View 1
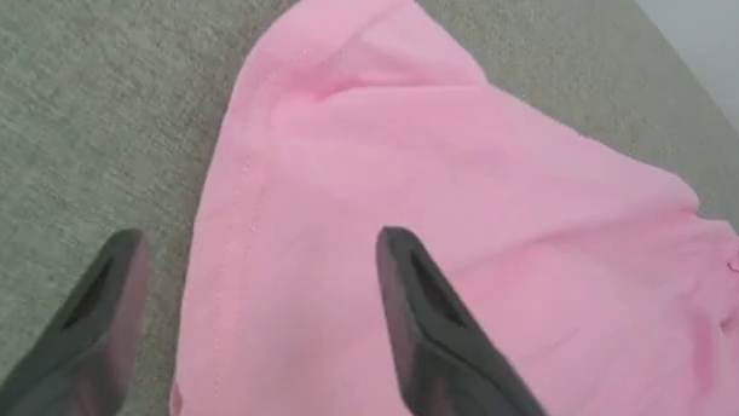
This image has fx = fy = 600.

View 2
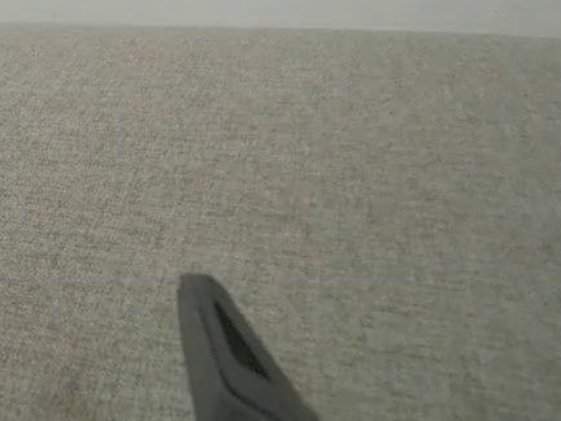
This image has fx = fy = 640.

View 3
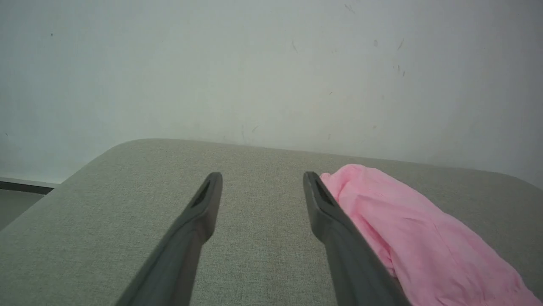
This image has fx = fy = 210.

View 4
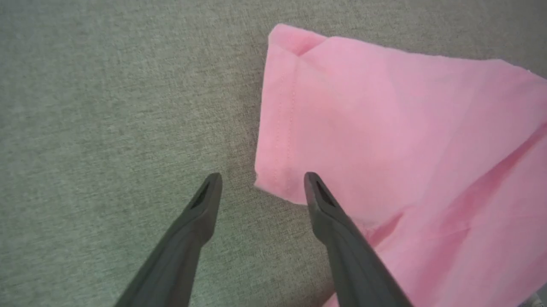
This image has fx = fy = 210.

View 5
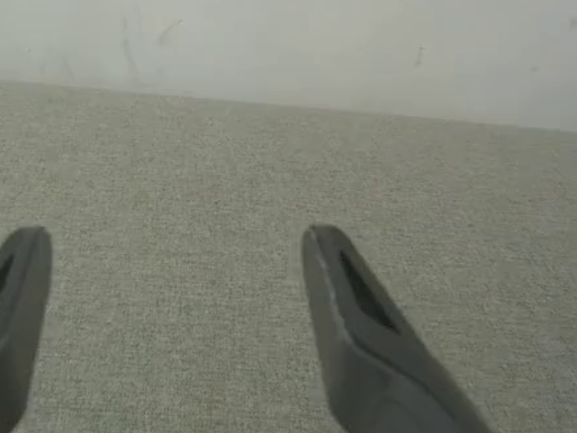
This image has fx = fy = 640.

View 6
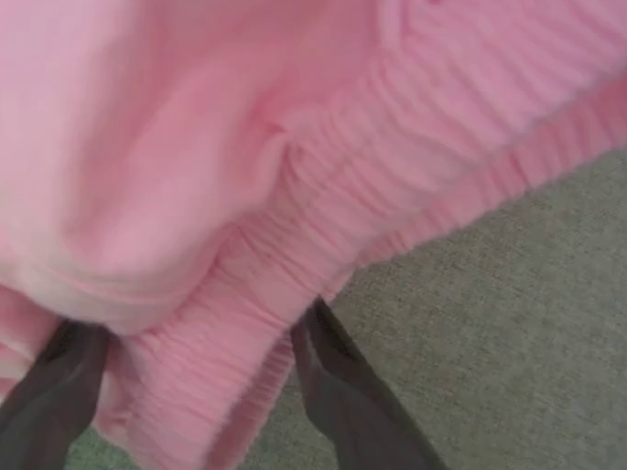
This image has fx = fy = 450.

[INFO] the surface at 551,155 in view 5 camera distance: 45.2 cm.
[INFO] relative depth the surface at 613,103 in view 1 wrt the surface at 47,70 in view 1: 19.1 cm.
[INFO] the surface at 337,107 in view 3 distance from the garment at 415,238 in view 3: 43.5 cm.
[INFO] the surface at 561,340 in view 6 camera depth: 14.3 cm.
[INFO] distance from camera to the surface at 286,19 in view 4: 14.4 cm.
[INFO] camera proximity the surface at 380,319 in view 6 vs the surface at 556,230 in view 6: The surface at 380,319 in view 6.
